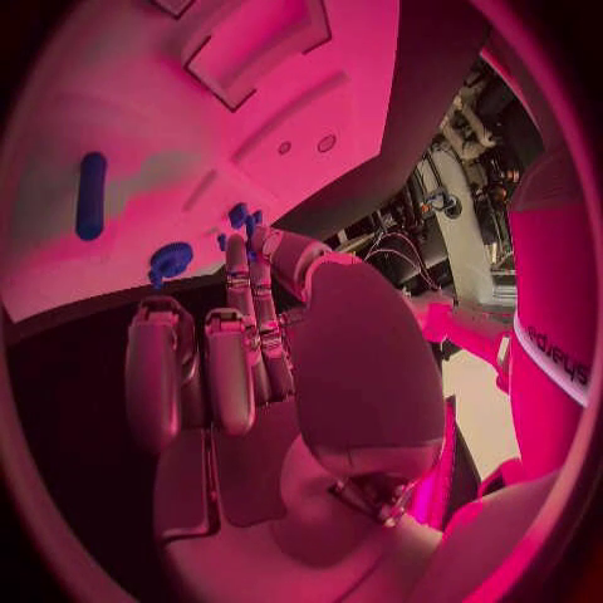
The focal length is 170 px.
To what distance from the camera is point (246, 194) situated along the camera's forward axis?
0.174 metres

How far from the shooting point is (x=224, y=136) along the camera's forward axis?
0.321ft

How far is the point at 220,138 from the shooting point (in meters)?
0.098

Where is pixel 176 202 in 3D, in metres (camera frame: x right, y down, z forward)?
(-0.116, -0.076, 0.128)

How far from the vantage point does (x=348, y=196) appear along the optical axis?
0.340 metres

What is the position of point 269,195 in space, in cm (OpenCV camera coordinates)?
(-3.5, -10.9, 19.9)

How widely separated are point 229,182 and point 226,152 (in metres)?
0.033

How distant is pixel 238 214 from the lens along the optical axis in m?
0.179

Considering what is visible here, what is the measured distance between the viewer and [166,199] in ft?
0.378

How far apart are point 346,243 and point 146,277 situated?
59.86 inches

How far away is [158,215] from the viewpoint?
12.4cm

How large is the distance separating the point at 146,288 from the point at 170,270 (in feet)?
0.310

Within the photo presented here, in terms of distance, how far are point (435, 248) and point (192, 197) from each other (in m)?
1.776

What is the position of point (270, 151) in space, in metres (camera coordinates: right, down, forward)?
(-0.024, -0.110, 0.131)

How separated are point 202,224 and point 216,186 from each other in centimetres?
5.8

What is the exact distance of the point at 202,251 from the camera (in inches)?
9.63

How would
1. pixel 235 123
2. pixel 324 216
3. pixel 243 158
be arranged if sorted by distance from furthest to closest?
pixel 324 216 → pixel 243 158 → pixel 235 123

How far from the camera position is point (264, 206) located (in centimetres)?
21.8

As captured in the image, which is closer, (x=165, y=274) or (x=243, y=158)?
(x=243, y=158)

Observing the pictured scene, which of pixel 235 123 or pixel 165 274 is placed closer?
pixel 235 123

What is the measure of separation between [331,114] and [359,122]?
0.048 m

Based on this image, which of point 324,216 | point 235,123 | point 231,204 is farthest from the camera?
point 324,216

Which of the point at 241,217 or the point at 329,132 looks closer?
the point at 329,132
